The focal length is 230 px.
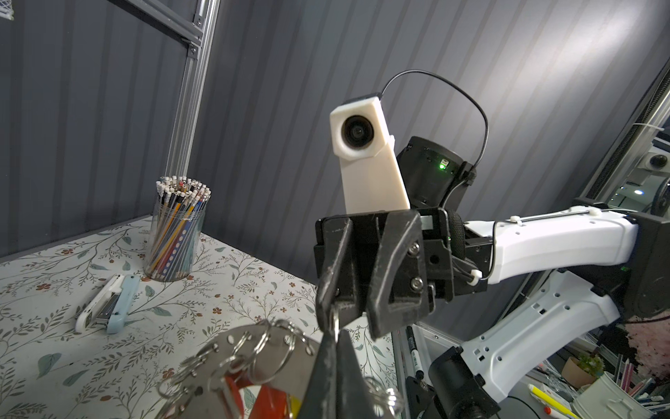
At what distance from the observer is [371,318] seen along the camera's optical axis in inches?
4.06

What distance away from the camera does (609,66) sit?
503 mm

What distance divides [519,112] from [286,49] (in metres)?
0.57

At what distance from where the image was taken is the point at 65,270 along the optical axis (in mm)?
408

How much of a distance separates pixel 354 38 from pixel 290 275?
22.74 inches

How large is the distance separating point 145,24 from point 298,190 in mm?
449

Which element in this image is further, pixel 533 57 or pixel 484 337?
pixel 533 57

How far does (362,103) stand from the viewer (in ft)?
0.50

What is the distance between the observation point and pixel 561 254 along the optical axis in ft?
0.91

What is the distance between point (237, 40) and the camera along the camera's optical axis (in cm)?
59.5

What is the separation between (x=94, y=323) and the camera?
0.35 meters

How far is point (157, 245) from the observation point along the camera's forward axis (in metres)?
0.45

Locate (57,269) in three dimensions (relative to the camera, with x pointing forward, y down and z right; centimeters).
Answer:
(40.5, 9.7, -47.8)

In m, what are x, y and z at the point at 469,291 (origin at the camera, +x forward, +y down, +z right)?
(0.249, 0.081, 0.142)

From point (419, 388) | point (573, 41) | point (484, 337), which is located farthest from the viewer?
point (573, 41)

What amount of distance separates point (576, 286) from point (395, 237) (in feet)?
1.17

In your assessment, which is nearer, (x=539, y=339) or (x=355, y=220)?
(x=355, y=220)
